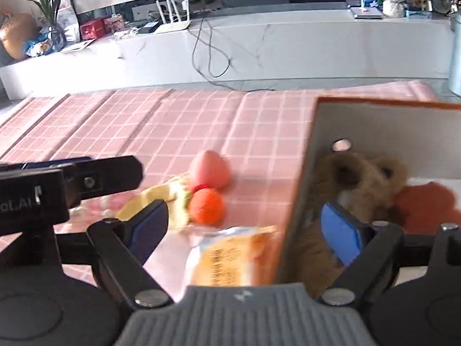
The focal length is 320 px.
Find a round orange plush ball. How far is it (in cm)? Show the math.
Location: (208, 206)
Opposite edges: (206, 226), (208, 188)
Size in the image = sqrt((208 - 206)^2 + (226 - 188)^2) = 38 px
Physical size ≈ 4.4 cm
Depth = focal length * physical size / size in the image = 320 * 4.4 / 38 = 37.1 cm
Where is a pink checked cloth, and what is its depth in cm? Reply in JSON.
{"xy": [175, 121], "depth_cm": 59.2}
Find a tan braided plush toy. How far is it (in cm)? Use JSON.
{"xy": [366, 184], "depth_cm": 29.9}
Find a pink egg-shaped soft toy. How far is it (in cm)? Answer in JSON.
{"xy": [211, 170], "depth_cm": 40.0}
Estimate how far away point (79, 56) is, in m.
1.785
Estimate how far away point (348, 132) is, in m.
0.366
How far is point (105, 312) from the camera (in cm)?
4.9
